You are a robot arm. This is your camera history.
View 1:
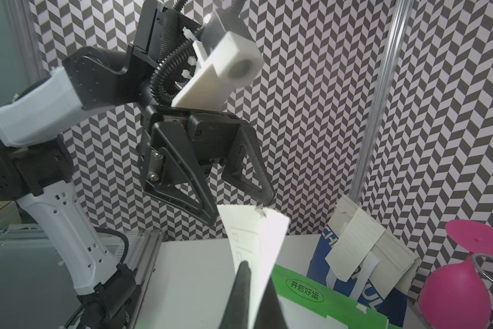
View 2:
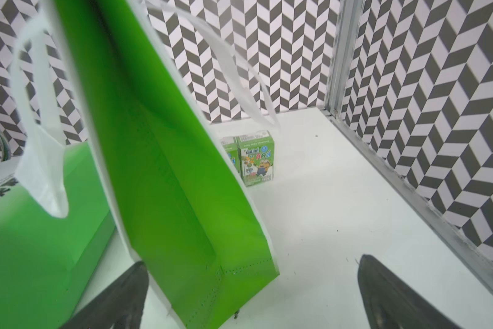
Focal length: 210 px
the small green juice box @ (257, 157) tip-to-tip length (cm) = 7.5
